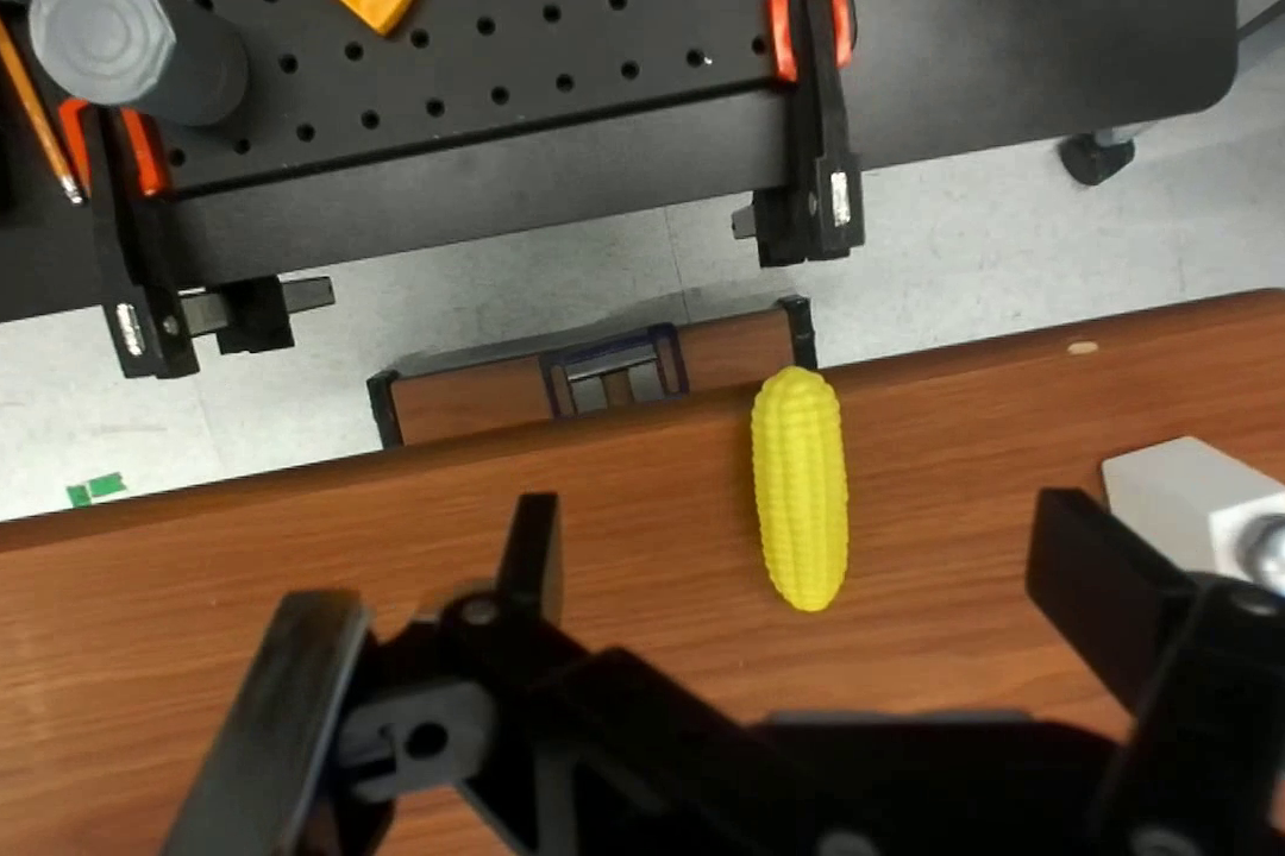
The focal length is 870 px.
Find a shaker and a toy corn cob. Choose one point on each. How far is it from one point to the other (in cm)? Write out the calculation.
Shaker: pixel (1192, 498), depth ≈ 29.4 cm
Toy corn cob: pixel (802, 493), depth ≈ 31.1 cm
Offset in the image plane ≈ 12.8 cm
Depth offset = 31.1 - 29.4 = 1.7 cm
Distance = sqrt(offset in the image plane^2 + depth offset^2) = sqrt(12.8^2 + 1.7^2) = 12.9 cm
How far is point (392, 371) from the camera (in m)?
1.050
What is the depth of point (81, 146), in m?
0.324
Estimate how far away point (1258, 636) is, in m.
0.109
